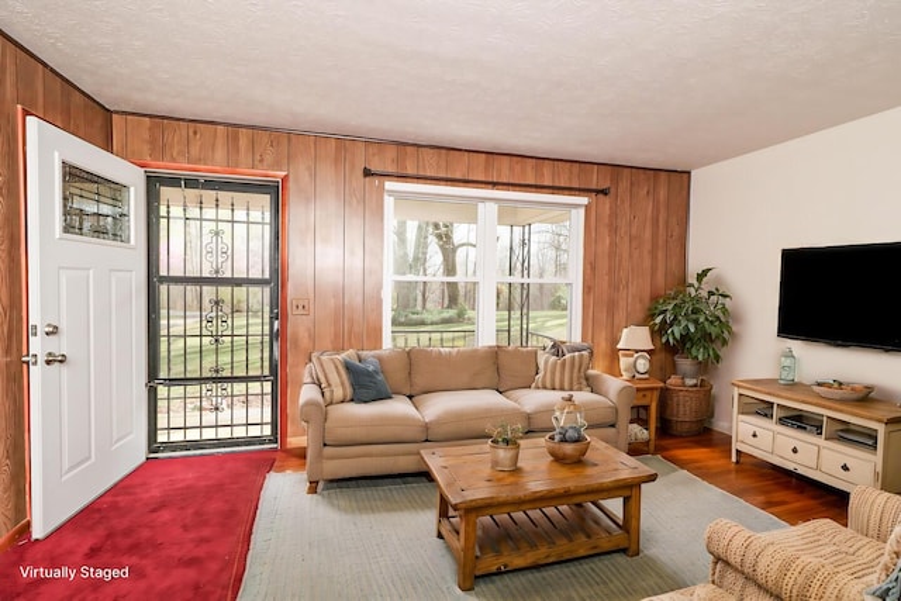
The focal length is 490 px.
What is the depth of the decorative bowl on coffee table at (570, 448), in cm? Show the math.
Opposite edges: (545, 444), (589, 446)
Actual size ≈ 23.3 cm
Size in the image = √((589 − 545)² + (446 − 444)²) = 44 px
Distance = focal length × actual size / size in the image = 490 × 23.3 / 44 = 259.5 cm
